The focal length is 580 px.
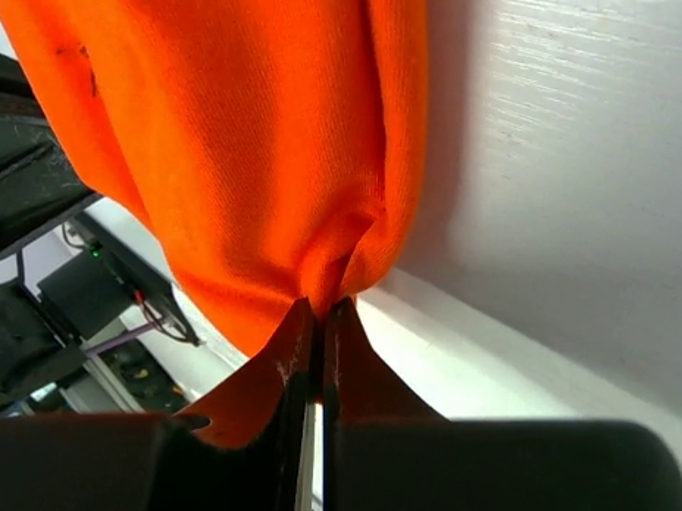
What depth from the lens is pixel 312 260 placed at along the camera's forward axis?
143 millimetres

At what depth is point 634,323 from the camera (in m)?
0.103

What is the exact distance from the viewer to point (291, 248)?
146mm

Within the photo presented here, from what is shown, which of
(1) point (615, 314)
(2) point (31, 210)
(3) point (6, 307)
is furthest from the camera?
(3) point (6, 307)

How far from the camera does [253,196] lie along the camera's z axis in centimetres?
14.1

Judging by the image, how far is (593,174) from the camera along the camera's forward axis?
87 mm

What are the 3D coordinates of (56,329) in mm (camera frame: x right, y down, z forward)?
(-221, 58, 453)

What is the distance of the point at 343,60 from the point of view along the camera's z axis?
0.105 m

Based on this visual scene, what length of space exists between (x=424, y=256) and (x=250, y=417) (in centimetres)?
7.3

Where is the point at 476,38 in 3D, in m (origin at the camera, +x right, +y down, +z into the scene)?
(0.020, -0.032, 0.086)

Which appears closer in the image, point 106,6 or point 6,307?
point 106,6

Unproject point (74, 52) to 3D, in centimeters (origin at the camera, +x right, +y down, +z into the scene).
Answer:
(-8.1, -6.2, 17.4)

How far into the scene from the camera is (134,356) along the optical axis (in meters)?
0.909

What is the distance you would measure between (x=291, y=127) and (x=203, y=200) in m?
0.036

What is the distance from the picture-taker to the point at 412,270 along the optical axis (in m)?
0.148

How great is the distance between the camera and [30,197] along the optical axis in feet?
0.651

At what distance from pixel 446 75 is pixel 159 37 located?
6.5 centimetres

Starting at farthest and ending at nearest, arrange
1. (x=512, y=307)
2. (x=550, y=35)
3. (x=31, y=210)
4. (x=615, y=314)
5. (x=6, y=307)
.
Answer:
(x=6, y=307) > (x=31, y=210) > (x=512, y=307) > (x=615, y=314) > (x=550, y=35)

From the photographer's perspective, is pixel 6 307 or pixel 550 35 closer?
pixel 550 35

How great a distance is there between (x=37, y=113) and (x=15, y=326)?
298mm

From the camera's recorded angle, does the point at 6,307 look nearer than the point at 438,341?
No

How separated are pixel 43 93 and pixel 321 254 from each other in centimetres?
10.9
